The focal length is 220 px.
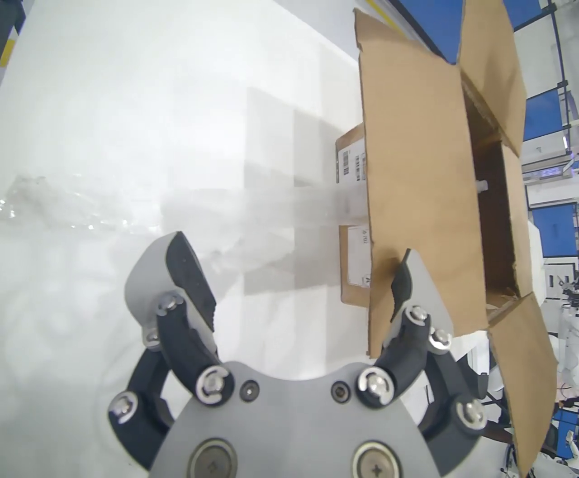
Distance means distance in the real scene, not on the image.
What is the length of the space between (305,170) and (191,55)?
0.17 m

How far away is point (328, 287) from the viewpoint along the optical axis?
0.946 ft

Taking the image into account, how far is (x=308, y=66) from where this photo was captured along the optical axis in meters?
0.30

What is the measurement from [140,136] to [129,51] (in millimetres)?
79

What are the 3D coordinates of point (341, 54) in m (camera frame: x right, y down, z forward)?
(0.077, -0.309, 0.349)

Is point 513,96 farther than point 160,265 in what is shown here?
Yes

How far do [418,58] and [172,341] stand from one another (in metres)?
0.24

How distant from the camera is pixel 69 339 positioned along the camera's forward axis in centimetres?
13.9

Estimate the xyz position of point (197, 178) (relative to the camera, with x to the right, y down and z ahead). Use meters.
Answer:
(-0.093, -0.058, 0.203)

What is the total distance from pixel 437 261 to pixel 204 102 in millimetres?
254

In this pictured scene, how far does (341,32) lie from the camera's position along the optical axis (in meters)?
1.35

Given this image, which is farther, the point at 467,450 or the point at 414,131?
the point at 414,131

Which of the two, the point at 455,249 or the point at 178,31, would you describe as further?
the point at 178,31

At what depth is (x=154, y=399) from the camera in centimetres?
7.0

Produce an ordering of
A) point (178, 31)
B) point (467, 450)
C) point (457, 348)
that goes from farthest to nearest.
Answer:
point (457, 348)
point (178, 31)
point (467, 450)

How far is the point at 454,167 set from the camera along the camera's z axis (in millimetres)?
169

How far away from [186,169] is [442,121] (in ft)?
0.73

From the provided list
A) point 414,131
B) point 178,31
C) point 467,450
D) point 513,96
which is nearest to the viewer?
point 467,450

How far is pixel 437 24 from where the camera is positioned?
1.82 m

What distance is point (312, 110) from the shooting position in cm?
30.1

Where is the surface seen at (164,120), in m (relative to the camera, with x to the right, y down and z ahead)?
(-0.119, -0.107, 0.190)

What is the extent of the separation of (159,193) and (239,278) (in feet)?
0.35

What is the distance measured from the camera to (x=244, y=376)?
6.1 cm
